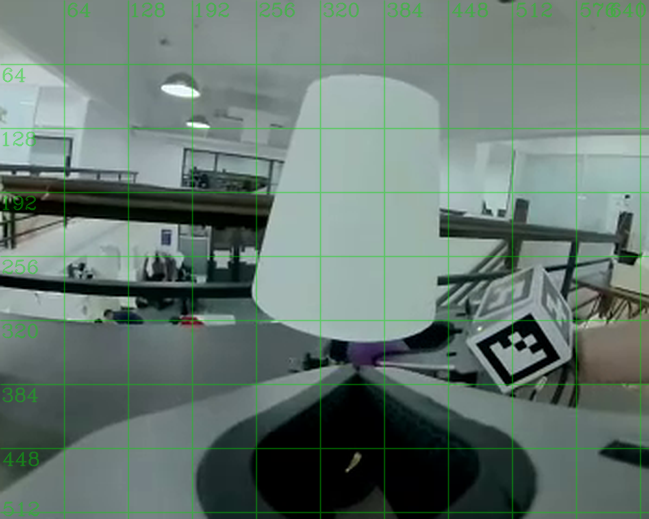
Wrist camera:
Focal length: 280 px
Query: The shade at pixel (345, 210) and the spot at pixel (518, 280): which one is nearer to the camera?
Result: shade at pixel (345, 210)
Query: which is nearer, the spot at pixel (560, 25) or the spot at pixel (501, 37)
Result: spot at pixel (560, 25)
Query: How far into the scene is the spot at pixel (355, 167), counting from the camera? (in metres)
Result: 0.169
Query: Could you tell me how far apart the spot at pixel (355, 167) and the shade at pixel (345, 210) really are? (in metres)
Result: 0.028
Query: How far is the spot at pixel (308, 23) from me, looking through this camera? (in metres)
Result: 3.049
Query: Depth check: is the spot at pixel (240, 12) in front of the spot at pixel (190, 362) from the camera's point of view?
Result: Nope
